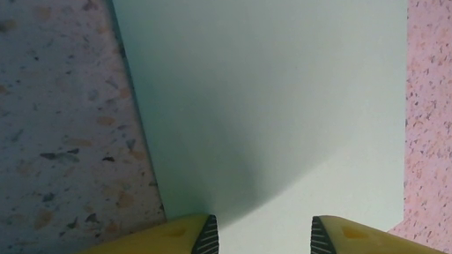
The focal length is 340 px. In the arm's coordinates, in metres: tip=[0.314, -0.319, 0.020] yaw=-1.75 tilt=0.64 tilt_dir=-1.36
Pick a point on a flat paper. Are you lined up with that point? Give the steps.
Flat paper: at (259, 52)
Where the gripper would land, going straight down: (246, 215)
Gap right in the image: about 0.004 m
Gap up in the image: about 0.047 m
Image right, in the arm's axes = (cos(yaw), sin(yaw)) = (cos(-1.75), sin(-1.75)) = (-0.178, -0.984)
Image up, in the arm's axes = (-sin(yaw), cos(yaw)) = (0.984, -0.178)
Move = gap right * image right + gap up * image up = 0.004 * (-0.178, -0.984) + 0.047 * (0.984, -0.178) = (0.046, -0.012) m
Goal = tip + move = (0.314, -0.319) + (0.046, -0.012) = (0.360, -0.331) m
Distance to move = sqrt(0.046^2 + (-0.012)^2) = 0.048 m
Lined up (within 0.02 m)? 0.048 >= 0.02, so no
